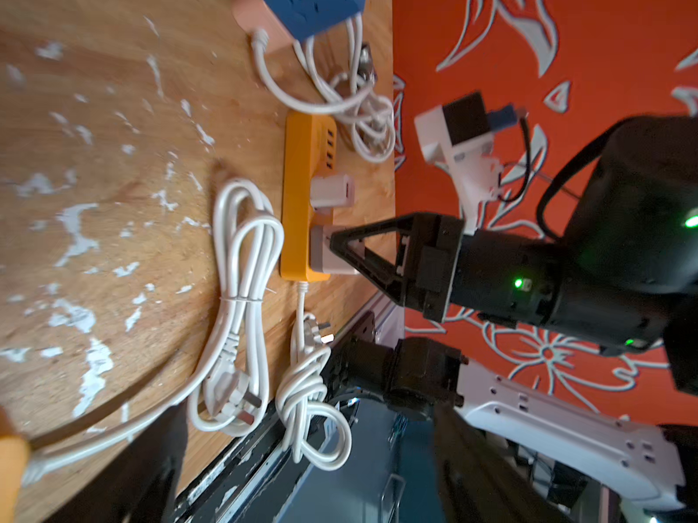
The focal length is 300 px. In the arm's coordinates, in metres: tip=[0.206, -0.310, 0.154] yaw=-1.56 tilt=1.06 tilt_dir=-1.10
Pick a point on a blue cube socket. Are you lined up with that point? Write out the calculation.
Blue cube socket: pixel (308, 16)
Spot straight below the gripper: (103, 338)
Gap right in the image ≈ 0.123 m
Gap up in the image ≈ 0.209 m
Image right, in the arm's axes = (cos(yaw), sin(yaw)) = (cos(-1.56), sin(-1.56)) = (0.011, -1.000)
Image up, in the arm's axes = (-sin(yaw), cos(yaw)) = (1.000, 0.011)
Move = gap right · image right + gap up · image up = 0.123 · (0.011, -1.000) + 0.209 · (1.000, 0.011) = (0.210, -0.121) m
Target = tip + move = (0.206, -0.310) + (0.210, -0.121) = (0.416, -0.431) m
Distance to move = √(0.210² + (-0.121)²) = 0.242 m
Lined up (within 0.02 m)? 0.242 ≥ 0.02, so no
